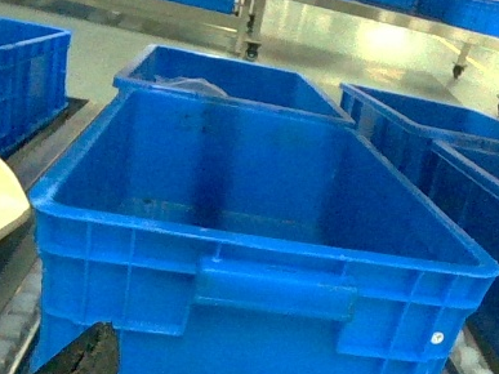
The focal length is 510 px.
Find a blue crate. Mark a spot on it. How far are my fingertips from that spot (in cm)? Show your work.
Where the fingertips would meet: pixel (314, 322), depth: about 10.1 cm
Blue crate: pixel (257, 262), depth: about 32.6 cm
Ahead = object depth - fingertip depth = 32.6 - 10.1 = 22.5 cm
Right of the fingertips: about -1.7 cm
Down from the fingertips: about 1.3 cm
Straight-line distance = sqrt(ahead^2 + right^2 + down^2) = sqrt(22.5^2 + (-1.7)^2 + 1.3^2) = 22.6 cm
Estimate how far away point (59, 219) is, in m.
0.304
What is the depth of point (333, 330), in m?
0.358
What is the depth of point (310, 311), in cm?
33.1
